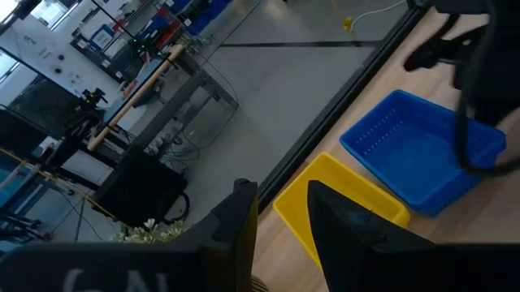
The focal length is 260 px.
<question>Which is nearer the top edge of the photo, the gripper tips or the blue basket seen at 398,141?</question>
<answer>The blue basket seen at 398,141 is closer to the top edge than the gripper tips.</answer>
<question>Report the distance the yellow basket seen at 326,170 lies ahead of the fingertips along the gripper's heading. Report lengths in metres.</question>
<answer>Around 0.282 m forward.</answer>
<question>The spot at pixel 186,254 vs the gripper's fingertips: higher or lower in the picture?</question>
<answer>In the picture, the spot at pixel 186,254 appears lower than the gripper's fingertips.</answer>
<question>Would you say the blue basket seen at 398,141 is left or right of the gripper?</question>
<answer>Right for the blue basket seen at 398,141.</answer>
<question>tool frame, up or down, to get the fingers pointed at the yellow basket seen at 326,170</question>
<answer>Shift down.</answer>
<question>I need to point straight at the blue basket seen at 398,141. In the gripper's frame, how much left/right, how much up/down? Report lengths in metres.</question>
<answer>Move the gripper 0.203 m to the right and 0.073 m down.</answer>
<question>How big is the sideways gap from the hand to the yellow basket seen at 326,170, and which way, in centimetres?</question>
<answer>It comes to 9.0 cm to the right.</answer>
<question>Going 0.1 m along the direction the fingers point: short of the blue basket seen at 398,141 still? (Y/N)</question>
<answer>Y</answer>
